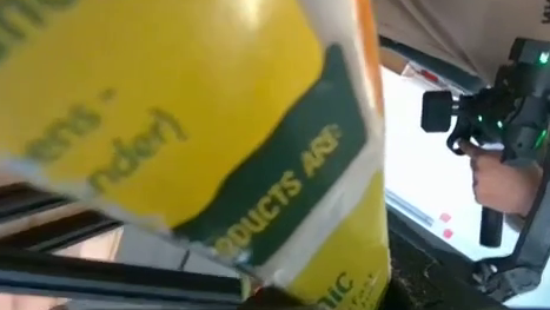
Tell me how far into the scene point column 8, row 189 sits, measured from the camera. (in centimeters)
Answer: Somewhere near 31.6 centimeters.
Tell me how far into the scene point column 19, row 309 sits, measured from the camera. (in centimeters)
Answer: Somewhere near 39.5 centimeters.
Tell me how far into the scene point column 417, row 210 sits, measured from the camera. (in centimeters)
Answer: Somewhere near 265.5 centimeters.
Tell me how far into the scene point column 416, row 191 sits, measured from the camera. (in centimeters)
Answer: Somewhere near 263.4 centimeters.
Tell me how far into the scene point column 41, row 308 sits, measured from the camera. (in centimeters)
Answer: Somewhere near 41.5 centimeters.
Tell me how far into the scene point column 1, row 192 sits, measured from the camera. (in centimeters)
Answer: Somewhere near 31.1 centimeters.
